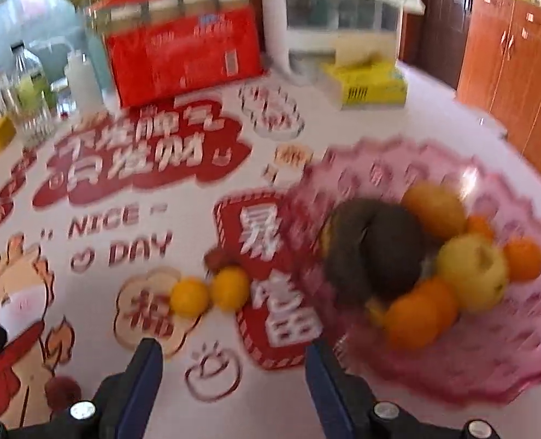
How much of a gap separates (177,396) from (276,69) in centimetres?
66.2

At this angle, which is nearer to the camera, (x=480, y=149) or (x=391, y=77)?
(x=480, y=149)

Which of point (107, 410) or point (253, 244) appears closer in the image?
point (107, 410)

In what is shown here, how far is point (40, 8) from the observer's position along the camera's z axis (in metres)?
0.514

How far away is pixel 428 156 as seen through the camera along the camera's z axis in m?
0.336

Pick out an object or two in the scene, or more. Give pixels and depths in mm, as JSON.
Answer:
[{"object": "pink scalloped bowl", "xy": [500, 374], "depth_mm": 174}, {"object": "dark fruit", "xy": [375, 254], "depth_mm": 252}, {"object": "yellow apple", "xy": [473, 271], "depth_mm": 230}, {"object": "white appliance", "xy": [331, 19], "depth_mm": 541}, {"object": "small red-brown fruit", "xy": [217, 258], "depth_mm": 288}]

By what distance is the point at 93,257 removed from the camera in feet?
1.039

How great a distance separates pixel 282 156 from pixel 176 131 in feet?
0.589

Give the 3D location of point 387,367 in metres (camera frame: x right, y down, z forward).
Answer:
(0.069, 0.082, 0.170)

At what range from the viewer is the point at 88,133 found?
52.2 cm

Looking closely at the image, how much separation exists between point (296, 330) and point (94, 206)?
0.289 meters

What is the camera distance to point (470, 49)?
1.707 meters

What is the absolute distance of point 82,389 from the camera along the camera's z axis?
0.707ft

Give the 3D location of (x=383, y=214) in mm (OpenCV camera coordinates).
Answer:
(96, -6, 273)

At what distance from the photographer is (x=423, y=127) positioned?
507 millimetres

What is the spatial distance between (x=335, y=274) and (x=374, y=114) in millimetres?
389

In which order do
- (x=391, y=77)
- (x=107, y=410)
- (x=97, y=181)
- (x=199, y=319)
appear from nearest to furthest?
(x=107, y=410) → (x=199, y=319) → (x=97, y=181) → (x=391, y=77)

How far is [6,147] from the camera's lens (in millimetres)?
538
